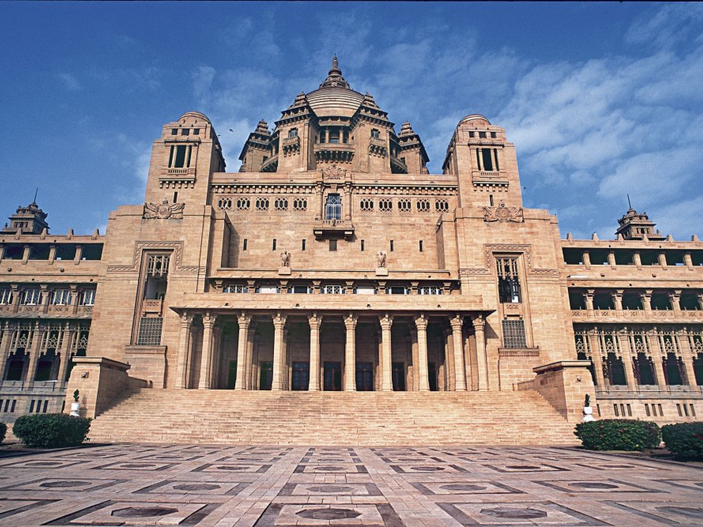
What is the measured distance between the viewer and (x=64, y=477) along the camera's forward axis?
12882mm

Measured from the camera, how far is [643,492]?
38.0 feet

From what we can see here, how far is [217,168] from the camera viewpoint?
54.3m

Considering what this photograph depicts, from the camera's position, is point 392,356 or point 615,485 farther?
point 392,356

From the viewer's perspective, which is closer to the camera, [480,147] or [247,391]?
[247,391]

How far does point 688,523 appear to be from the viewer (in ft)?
27.7

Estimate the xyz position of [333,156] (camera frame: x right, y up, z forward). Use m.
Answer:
(-2.40, 13.75, 61.42)

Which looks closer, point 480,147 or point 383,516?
point 383,516

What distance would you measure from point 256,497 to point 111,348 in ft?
122

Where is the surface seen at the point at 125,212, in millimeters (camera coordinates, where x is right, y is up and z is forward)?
(-22193, 5019, 46381)

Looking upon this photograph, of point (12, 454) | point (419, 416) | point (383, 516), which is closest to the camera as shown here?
point (383, 516)

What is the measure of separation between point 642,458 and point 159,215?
1684 inches

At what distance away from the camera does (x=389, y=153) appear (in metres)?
62.6

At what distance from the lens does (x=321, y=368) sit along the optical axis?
149 feet

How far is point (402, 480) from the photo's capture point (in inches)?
521

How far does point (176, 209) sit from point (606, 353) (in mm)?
45668

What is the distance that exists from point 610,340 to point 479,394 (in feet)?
71.9

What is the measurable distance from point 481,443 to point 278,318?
61.8 ft

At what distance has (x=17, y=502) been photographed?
31.4 feet

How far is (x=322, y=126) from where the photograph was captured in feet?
209

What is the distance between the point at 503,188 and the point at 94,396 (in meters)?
41.5

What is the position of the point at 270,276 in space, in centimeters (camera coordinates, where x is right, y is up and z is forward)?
(-762, -120, 4474)

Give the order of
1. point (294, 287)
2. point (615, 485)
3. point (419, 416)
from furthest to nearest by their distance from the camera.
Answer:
1. point (294, 287)
2. point (419, 416)
3. point (615, 485)
